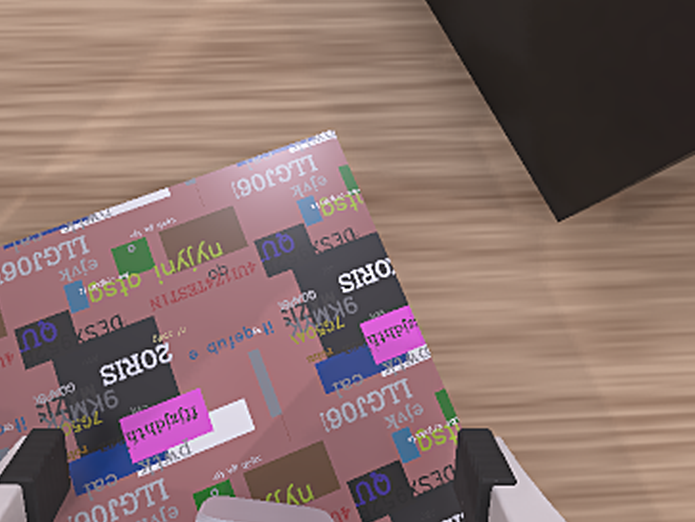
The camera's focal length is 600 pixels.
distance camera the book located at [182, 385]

13.6 cm.

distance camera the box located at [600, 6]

12.8 cm.

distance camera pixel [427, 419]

14.2 cm.

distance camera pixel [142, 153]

17.0 cm.

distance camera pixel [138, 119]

17.2 cm.

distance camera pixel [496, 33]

16.5 cm.

